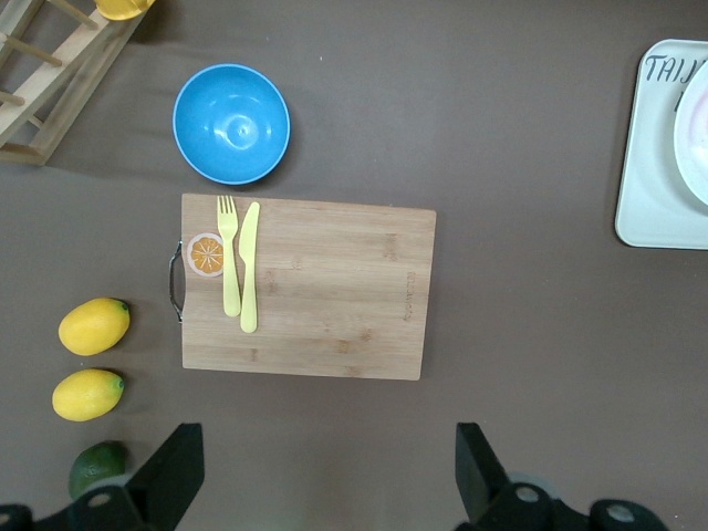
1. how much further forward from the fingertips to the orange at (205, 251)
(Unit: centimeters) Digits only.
39.8
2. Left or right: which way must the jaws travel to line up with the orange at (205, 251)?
left
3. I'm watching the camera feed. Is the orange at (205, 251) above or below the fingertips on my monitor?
above
